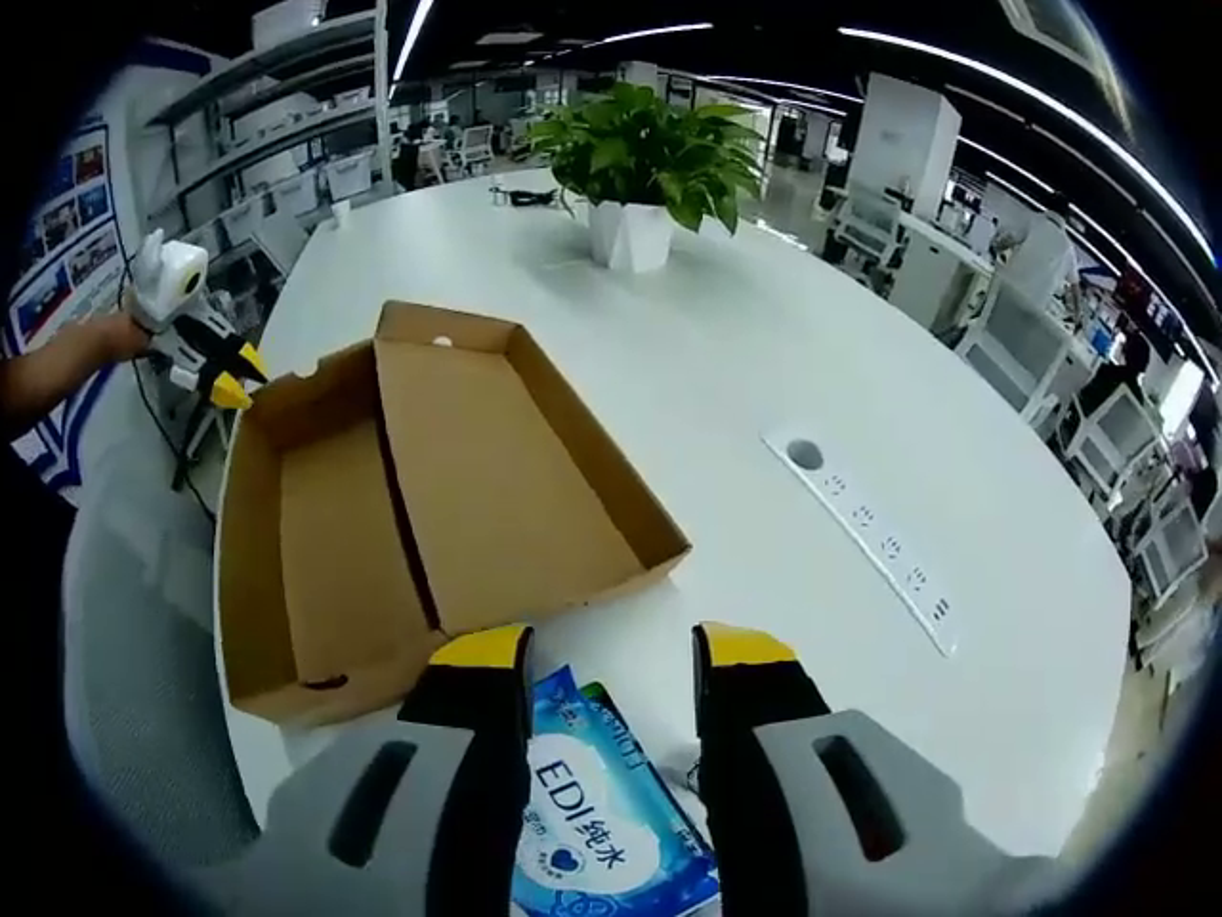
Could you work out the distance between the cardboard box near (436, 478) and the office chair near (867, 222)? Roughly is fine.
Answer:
327cm
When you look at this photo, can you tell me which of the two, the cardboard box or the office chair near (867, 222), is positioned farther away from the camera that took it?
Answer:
the office chair
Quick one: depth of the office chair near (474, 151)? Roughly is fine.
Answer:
396cm
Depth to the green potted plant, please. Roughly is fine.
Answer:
47cm
